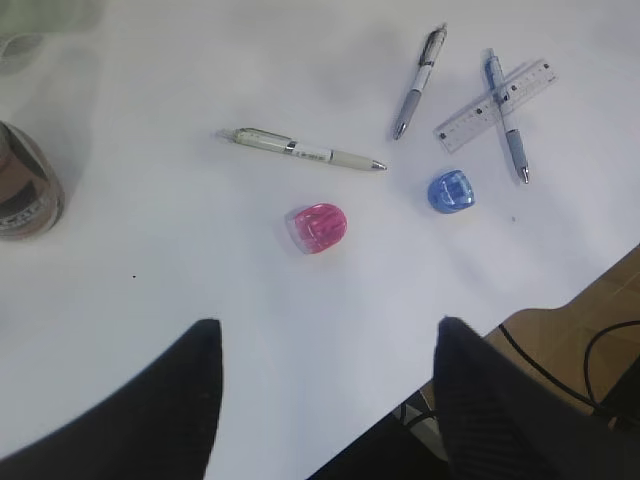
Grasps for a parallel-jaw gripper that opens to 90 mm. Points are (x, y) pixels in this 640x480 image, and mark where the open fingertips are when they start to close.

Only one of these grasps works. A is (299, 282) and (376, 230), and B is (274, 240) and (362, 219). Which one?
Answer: B

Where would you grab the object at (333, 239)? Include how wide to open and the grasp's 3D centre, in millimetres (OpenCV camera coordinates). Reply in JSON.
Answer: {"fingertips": [[298, 198], [340, 256]], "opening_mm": 60, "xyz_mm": [-1, 3, 413]}

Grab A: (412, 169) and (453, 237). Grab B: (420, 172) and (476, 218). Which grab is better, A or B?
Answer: B

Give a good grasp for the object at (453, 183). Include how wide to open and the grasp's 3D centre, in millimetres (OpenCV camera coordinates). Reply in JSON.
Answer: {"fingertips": [[433, 168], [463, 223]], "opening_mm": 59, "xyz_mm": [119, -26, 462]}

